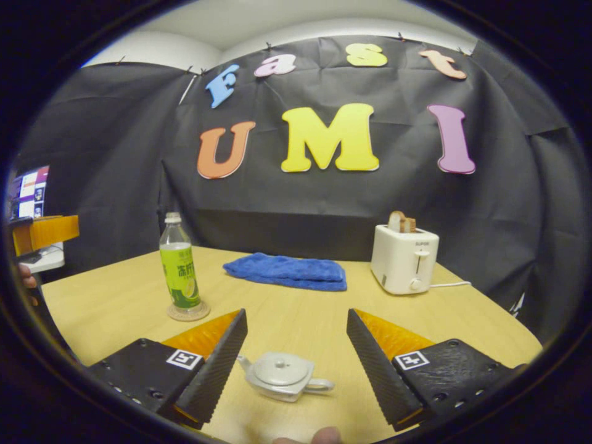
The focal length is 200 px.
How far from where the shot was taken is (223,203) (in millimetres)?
787

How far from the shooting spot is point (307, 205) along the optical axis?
26.71 inches

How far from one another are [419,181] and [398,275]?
0.362 meters

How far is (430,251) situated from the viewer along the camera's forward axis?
363mm

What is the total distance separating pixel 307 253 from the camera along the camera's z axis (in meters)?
0.703

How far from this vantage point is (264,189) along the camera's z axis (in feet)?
2.382

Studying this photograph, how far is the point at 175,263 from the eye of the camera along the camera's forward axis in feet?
0.949

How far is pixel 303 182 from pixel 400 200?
0.340 m

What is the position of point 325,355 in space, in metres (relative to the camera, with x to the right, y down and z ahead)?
(0.043, 0.224, 0.224)

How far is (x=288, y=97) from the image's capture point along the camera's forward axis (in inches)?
26.42

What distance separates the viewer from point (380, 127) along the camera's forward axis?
56.0 cm

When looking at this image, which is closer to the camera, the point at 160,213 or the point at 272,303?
the point at 272,303

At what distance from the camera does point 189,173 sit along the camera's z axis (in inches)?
32.75

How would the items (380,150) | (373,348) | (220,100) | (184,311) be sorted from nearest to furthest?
(373,348)
(184,311)
(380,150)
(220,100)

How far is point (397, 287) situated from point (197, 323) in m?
0.439

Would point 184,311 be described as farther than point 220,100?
No

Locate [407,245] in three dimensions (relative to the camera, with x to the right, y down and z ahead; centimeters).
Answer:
(24.5, 5.6, 37.7)

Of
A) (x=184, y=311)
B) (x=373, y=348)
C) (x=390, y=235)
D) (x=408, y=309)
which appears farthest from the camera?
(x=390, y=235)

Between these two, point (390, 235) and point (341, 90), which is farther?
point (341, 90)

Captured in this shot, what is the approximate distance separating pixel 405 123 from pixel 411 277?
571 mm

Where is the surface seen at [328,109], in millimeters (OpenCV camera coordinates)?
(120, -483, 620)

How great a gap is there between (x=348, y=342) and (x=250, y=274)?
34.5cm

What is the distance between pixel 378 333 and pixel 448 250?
66.2 cm
